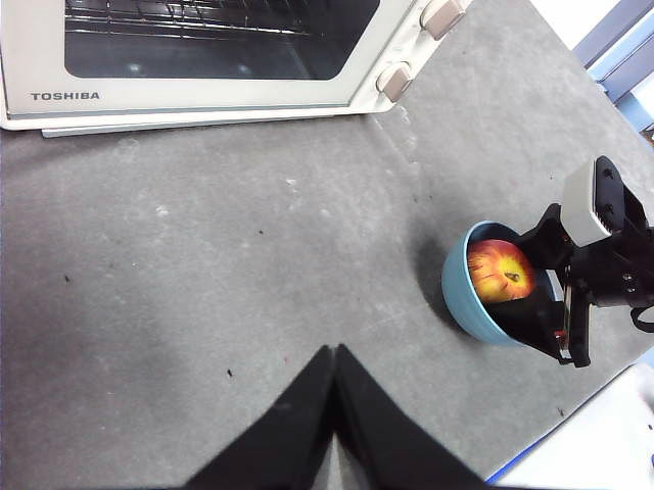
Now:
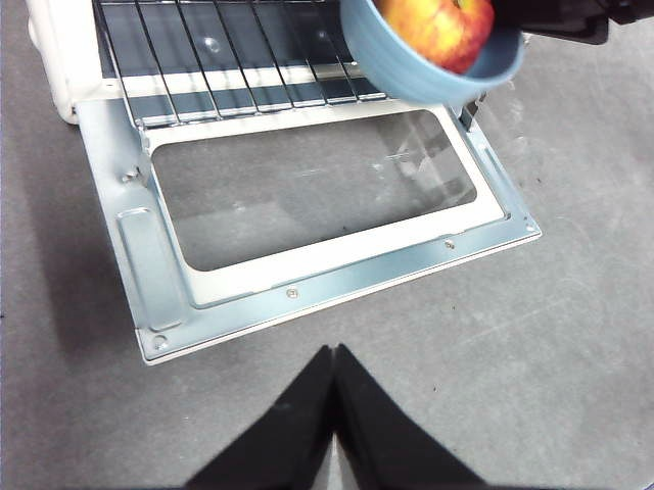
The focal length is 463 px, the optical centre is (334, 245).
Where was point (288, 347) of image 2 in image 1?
[207, 332]
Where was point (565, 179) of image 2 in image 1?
[452, 197]
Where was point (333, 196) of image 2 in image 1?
[251, 204]
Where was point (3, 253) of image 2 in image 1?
out of view
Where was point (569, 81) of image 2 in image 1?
[455, 119]
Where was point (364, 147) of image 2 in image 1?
[279, 164]
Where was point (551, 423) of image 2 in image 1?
[441, 395]
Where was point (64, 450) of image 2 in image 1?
out of view
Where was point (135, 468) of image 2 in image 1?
[58, 437]
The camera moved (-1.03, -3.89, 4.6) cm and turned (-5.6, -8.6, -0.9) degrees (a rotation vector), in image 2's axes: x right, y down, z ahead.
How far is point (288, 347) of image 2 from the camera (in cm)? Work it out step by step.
In image 1: (207, 332)
Lens distortion: small
Corrected for the turn = (207, 332) rotated by (5.6, 8.6, 0.9) degrees = (280, 283)
Parallax in y = 283 - 347 = -64 px
Pixels from centre = 283 - 245 = 38 px
Depth = (focal length * move down - pixels from centre * move ahead) / parallax = (463 * (-3.89) - 38 * 4.6) / (-64) = (-1801.07 - 174.8) / (-64) = -1975.87 / (-64) = 30.9 cm
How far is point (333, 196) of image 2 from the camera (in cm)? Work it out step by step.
In image 1: (251, 204)
Lens distortion: small
Corrected for the turn = (251, 204) rotated by (5.6, 8.6, 0.9) degrees = (322, 158)
Parallax in y = 158 - 196 = -38 px
Pixels from centre = 158 - 245 = -87 px
Depth = (focal length * move down - pixels from centre * move ahead) / parallax = (463 * (-3.89) - (-87) * 4.6) / (-38) = (-1801.07 - (-400.2)) / (-38) = -1400.87 / (-38) = 36.9 cm
